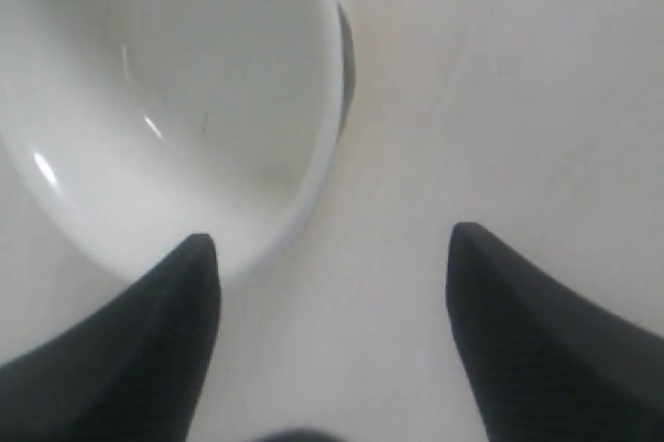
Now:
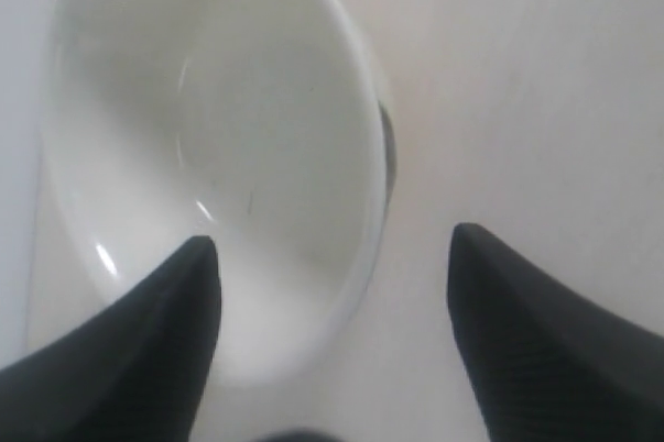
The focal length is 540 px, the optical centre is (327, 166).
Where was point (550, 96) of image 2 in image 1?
[512, 10]
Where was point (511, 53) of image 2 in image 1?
out of view
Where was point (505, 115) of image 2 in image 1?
[467, 31]
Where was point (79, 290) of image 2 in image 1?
[27, 221]
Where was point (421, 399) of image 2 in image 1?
[372, 319]
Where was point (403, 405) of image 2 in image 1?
[355, 325]
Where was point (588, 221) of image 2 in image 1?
[542, 139]
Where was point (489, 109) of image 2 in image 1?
[451, 25]
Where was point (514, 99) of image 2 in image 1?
[477, 14]
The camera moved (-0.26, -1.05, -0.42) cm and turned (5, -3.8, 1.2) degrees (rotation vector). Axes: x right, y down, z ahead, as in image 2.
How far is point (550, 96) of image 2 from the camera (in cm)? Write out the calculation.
In image 1: (512, 10)
Lens distortion: small
Corrected for the turn = (512, 10) rotated by (-5, 3.8, -1.2) degrees = (546, 53)
Parallax in y = 53 - 96 = -43 px
Pixels from centre = 53 - 166 = -113 px
Depth = (focal length * move down - pixels from centre * move ahead) / parallax = (540 * (-1.05) - (-113) * (-0.42)) / (-43) = (-567 - 47.46) / (-43) = -614.46 / (-43) = 14.3 cm
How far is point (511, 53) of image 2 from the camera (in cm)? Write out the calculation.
In image 1: out of view, so can't triangulate
Estimated depth ≈ 15.0 cm
